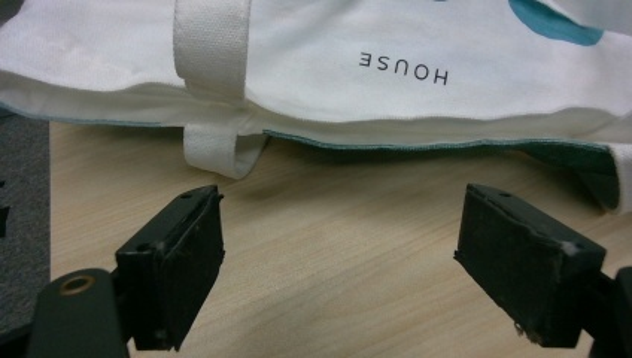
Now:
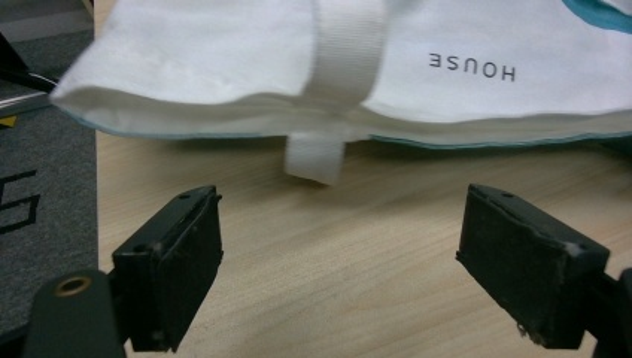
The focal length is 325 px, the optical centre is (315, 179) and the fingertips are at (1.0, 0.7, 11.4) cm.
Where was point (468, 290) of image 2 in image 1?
[435, 292]
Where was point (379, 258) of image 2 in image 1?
[346, 264]
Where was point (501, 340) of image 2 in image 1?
[468, 342]
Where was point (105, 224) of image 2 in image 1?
[58, 241]
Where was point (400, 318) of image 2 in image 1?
[368, 324]
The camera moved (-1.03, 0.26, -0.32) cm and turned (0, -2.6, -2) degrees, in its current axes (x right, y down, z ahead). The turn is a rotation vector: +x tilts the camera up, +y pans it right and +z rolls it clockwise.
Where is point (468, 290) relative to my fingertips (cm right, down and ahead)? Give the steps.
In image 1: (435, 292)
Lens distortion: small
Corrected for the turn = (435, 292) rotated by (0, 2.6, 2) degrees = (448, 298)
Parallax in x = 448 - 468 = -20 px
Pixels from centre = 448 - 315 = 133 px
Depth = (focal length × move right - pixels from centre × move ahead) / parallax = (325 × (-1.03) - 133 × (-0.32)) / (-20) = (-334.75 - (-42.56)) / (-20) = -292.19 / (-20) = 14.6 cm
Right of the camera = (x - centre x) × depth / focal length = (468 - 315) × 14.6 / 325 = 6.9 cm
Down from the camera = (y - centre y) × depth / focal length = (290 - 179) × 14.6 / 325 = 5.0 cm
From the fingertips = (right, down, depth) - fingertips = (6.9, 5.0, 14.6) - (1.0, 0.7, 11.4) = (5.9, 4.3, 3.2) cm
Between the fingers? no
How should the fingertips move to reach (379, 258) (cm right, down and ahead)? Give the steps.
In image 1: (346, 264)
Lens distortion: small
Corrected for the turn = (346, 264) rotated by (0, 2.6, 2) degrees = (358, 266)
Parallax in x = 358 - 379 = -21 px
Pixels from centre = 358 - 315 = 43 px
Depth = (focal length × move right - pixels from centre × move ahead) / parallax = (325 × (-1.03) - 43 × (-0.32)) / (-21) = (-334.75 - (-13.76)) / (-21) = -320.99 / (-21) = 15.3 cm
Right of the camera = (x - centre x) × depth / focal length = (379 - 315) × 15.3 / 325 = 3.0 cm
Down from the camera = (y - centre y) × depth / focal length = (258 - 179) × 15.3 / 325 = 3.7 cm
From the fingertips = (right, down, depth) - fingertips = (3.0, 3.7, 15.3) - (1.0, 0.7, 11.4) = (2.0, 3.0, 3.9) cm
Between the fingers? no
